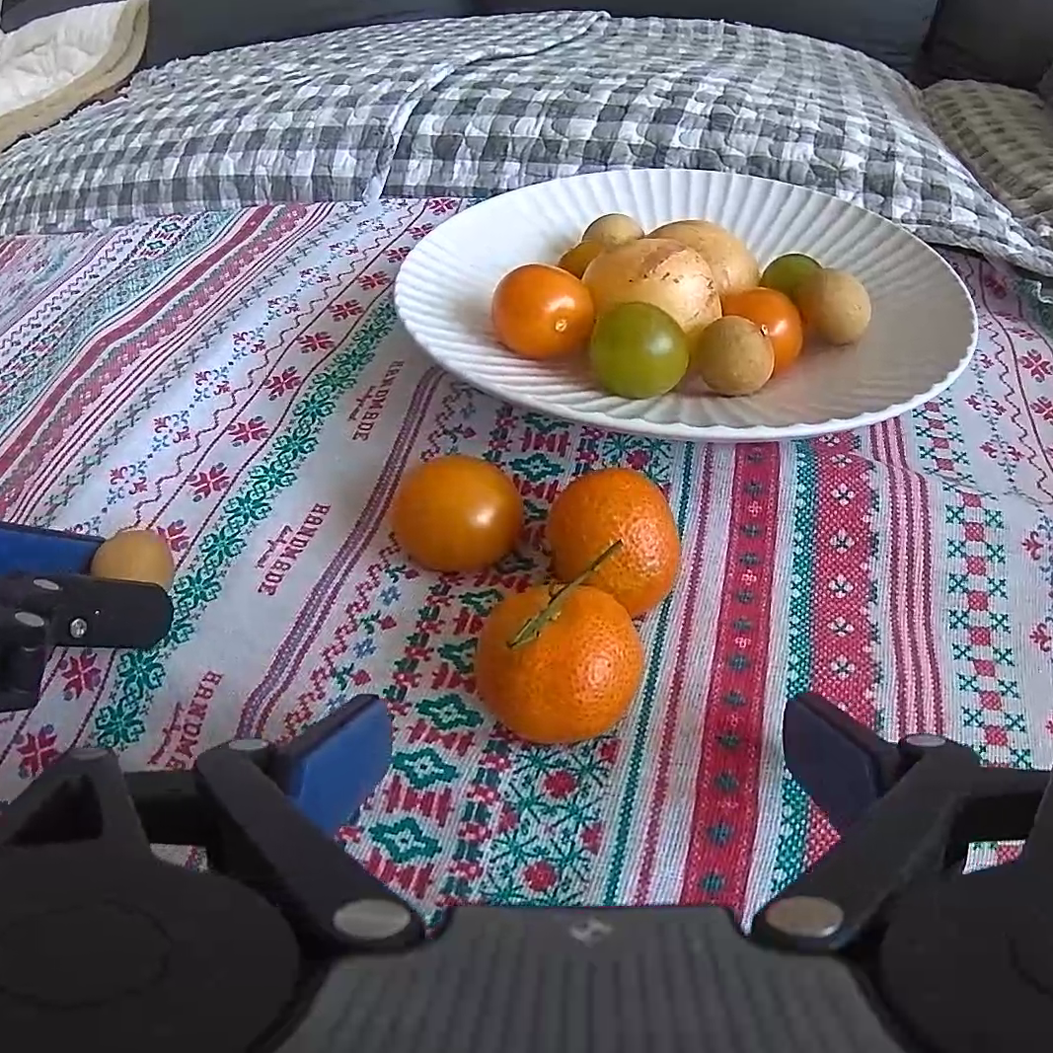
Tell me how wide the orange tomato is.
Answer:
0.038 metres
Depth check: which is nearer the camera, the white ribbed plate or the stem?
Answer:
the stem
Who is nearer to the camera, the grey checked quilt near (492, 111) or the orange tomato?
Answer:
the orange tomato
